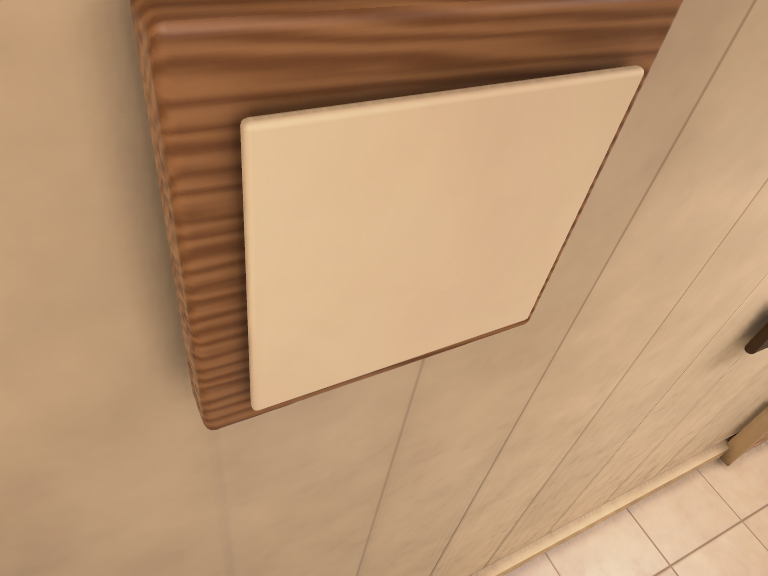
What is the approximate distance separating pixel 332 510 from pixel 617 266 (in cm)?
65.3

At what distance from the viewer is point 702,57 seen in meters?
0.653

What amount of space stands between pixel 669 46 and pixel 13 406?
0.723 meters

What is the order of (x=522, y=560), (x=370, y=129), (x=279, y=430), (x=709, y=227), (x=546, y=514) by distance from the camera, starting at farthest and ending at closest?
(x=522, y=560)
(x=546, y=514)
(x=709, y=227)
(x=279, y=430)
(x=370, y=129)

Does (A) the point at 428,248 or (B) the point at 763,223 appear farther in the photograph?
(B) the point at 763,223

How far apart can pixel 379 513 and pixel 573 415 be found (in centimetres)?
49.8

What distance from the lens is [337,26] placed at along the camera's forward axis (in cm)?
34.3

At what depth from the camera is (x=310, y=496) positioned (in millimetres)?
1003

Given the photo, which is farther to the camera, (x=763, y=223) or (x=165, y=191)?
(x=763, y=223)

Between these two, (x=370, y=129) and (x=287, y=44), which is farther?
(x=370, y=129)

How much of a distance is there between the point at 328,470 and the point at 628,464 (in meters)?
1.525

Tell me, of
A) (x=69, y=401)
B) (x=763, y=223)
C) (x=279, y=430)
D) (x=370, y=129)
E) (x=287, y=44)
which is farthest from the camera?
(x=763, y=223)

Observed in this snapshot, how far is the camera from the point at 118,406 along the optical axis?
0.611m

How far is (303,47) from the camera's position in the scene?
342mm

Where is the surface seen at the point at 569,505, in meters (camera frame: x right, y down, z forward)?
(0.660, 0.774, 2.140)

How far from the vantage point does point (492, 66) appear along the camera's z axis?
0.417 m

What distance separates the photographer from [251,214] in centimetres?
38.2

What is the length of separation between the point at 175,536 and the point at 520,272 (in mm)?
644

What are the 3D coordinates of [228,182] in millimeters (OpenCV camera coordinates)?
(-99, -67, 383)

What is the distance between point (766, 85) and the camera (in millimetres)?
755

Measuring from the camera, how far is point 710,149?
80.4cm

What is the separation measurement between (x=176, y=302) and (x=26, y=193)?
167 mm

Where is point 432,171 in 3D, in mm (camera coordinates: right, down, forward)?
(35, -84, 431)
